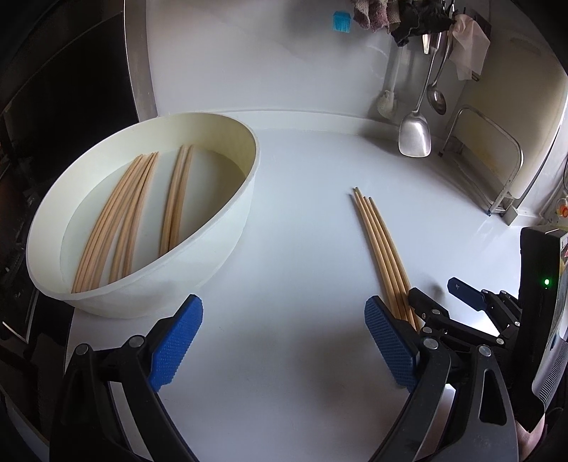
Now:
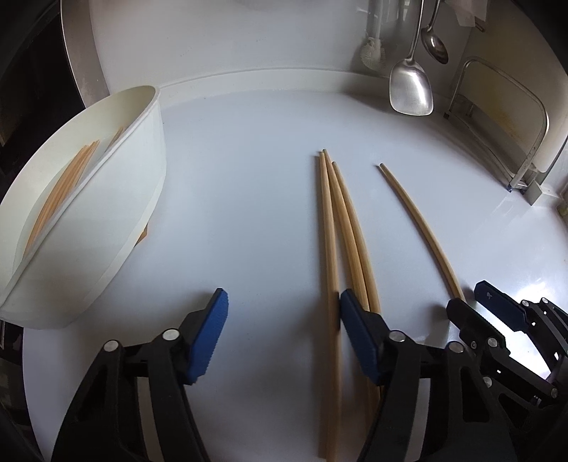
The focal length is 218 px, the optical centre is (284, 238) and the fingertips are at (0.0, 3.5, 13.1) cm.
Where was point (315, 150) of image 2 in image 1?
[349, 188]
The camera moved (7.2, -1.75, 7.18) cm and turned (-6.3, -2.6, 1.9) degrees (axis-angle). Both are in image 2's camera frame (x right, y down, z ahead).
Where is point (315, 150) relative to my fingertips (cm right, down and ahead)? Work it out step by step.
Same point in image 1: (349, 188)
Lens distortion: too large to triangulate
Depth ~ 20.4 cm
Right of the camera ~ 3.1 cm
Down from the camera ~ -8.7 cm
From the fingertips = (right, down, depth) - fingertips = (3.1, -8.7, 20.4) - (0.0, 3.5, 13.1) = (3.1, -12.2, 7.3) cm
Would the fingertips close on that exact spot? no
